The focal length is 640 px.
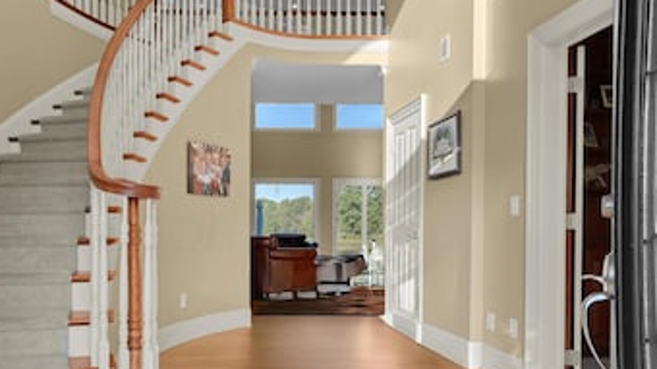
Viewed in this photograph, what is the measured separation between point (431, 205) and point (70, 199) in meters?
2.85

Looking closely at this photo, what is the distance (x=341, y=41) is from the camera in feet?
22.4

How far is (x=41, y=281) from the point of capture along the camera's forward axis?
292cm

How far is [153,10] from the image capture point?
5067mm

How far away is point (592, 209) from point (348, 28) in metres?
3.02

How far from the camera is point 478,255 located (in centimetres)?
444

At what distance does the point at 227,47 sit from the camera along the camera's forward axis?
20.1 ft

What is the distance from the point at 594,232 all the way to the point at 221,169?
10.4ft

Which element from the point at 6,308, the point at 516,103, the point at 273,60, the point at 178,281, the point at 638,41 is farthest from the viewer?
the point at 273,60

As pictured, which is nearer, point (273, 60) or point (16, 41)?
point (16, 41)

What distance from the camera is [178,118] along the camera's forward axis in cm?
528

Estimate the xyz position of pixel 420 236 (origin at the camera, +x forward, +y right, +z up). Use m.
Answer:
(5.58, 0.75, -0.45)

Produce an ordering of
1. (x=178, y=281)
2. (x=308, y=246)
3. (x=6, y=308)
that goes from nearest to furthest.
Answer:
(x=6, y=308), (x=178, y=281), (x=308, y=246)

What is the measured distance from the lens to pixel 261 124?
12677 mm

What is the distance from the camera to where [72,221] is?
347 centimetres

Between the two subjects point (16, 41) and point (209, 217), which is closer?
point (16, 41)

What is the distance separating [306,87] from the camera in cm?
1075

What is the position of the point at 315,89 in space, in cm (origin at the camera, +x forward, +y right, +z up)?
(1103, -26, 158)

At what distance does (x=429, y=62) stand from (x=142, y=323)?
3627 mm

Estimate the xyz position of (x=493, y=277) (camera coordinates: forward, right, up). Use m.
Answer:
(4.26, 1.02, -0.60)

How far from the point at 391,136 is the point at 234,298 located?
2192 millimetres

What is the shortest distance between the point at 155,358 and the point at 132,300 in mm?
304

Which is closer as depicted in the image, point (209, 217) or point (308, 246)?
point (209, 217)
